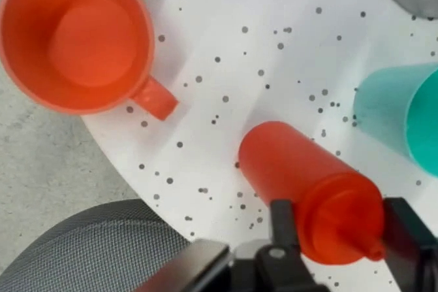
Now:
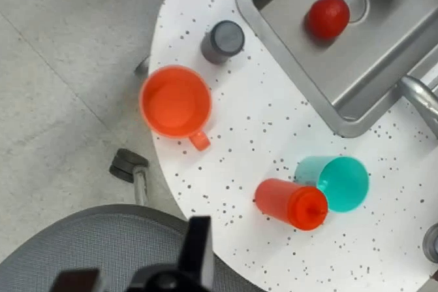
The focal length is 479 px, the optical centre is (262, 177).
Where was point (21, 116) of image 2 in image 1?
[6, 94]
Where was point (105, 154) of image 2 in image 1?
hidden
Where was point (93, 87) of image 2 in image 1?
hidden
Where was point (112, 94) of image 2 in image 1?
hidden
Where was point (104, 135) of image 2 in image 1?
hidden
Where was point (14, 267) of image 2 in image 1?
out of view
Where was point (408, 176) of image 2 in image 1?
out of view
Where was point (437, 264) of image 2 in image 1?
out of view
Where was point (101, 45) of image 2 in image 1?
out of view
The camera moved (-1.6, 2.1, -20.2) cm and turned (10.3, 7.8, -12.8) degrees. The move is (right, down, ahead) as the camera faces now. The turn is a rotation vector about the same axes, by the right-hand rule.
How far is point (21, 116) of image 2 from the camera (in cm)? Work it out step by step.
Match in image 1: (6, 94)
Lens distortion: small
Corrected for the turn = (6, 94) rotated by (-10.3, -7.8, 12.8) degrees = (-59, 112)
Shift in x = -59 − 21 = -80 px
Pixels from centre = -59 − 262 = -321 px
Depth = (focal length × move right − pixels from centre × move ahead) ÷ shift = (479 × (-1.6) − (-321) × (-20.2)) ÷ (-80) = (-766.4 − 6484.2) ÷ (-80) = -7250.6 ÷ (-80) = 90.6 cm
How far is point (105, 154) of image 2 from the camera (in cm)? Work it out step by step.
Match in image 1: hidden, so can't triangulate
Depth by eye ≈ 94.2 cm
